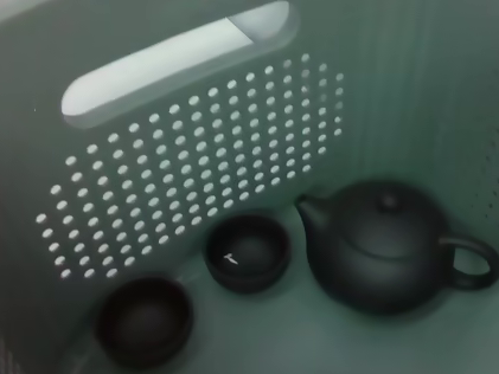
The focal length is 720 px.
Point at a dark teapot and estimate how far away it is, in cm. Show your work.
Position in the image: (382, 245)
Endpoints: (385, 182), (415, 305)
Size in pixels = sqrt((415 - 385)^2 + (305 - 182)^2) = 127 px
Real size ≈ 6.7 cm
Distance = focal length * real size / size in pixels = 720 * 6.7 / 127 = 38.0 cm
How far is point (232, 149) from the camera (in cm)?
36.8
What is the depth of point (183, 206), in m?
0.370
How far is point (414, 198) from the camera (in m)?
0.382
